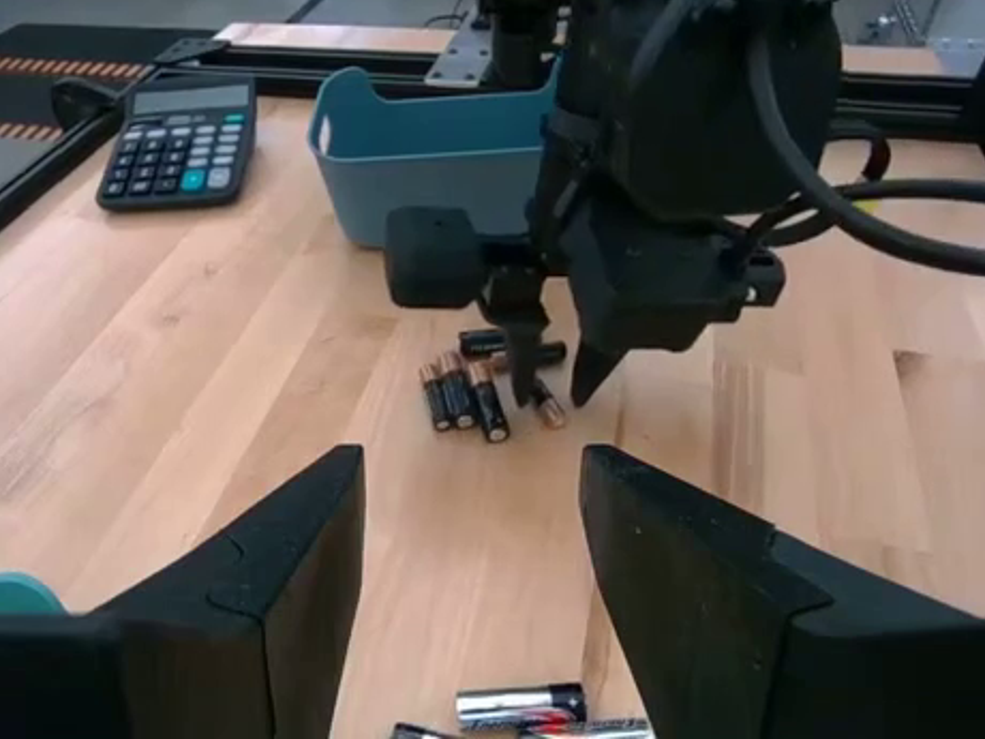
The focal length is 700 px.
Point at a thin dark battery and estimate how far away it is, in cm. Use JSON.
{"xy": [457, 393], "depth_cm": 37.5}
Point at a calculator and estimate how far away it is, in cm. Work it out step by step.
Position in the image: (185, 142)
Edge pixels: (116, 143), (253, 143)
Size in pixels = 253 − 116 = 137 px
Real size ≈ 12.1 cm
Distance from the camera = focal length × real size / size in pixels = 700 × 12.1 / 137 = 61.8 cm
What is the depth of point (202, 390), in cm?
40.9
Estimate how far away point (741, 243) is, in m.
0.266
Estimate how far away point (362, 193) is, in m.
0.456
